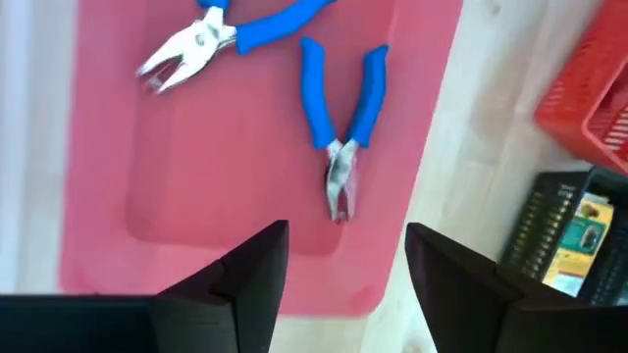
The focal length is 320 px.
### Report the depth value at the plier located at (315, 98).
22.8 cm.

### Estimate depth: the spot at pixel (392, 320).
31.3 cm.

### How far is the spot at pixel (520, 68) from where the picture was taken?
28.6 cm.

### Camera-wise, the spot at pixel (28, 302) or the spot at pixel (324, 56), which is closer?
The spot at pixel (28, 302).

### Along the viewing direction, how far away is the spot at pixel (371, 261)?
29.0 cm.

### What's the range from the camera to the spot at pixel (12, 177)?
19.8 cm.

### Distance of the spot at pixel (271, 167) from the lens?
24.4 cm.

